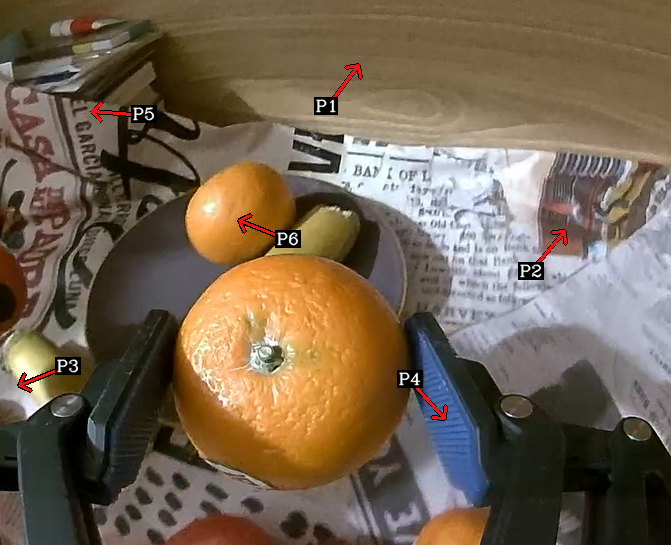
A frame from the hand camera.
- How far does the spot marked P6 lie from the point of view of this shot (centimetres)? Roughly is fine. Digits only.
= 24
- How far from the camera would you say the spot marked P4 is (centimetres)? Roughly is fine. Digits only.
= 9
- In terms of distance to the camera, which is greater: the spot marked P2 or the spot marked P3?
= spot marked P2
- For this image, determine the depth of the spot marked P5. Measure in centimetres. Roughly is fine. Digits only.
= 27
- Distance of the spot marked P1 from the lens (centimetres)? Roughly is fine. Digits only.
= 30
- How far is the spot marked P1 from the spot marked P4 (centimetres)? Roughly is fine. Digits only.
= 28
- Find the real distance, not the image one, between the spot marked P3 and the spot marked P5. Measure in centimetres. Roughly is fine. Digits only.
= 20
